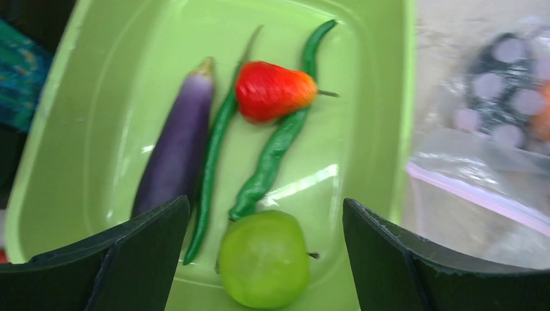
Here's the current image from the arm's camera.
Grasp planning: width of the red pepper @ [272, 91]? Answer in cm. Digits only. 5.1
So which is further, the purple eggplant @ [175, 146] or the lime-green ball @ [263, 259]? purple eggplant
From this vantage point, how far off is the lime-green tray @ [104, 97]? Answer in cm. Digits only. 25.8
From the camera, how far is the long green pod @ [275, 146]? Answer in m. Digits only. 0.275
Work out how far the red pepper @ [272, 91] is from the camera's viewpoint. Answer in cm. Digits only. 25.3
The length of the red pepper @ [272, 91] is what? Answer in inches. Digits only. 3.0
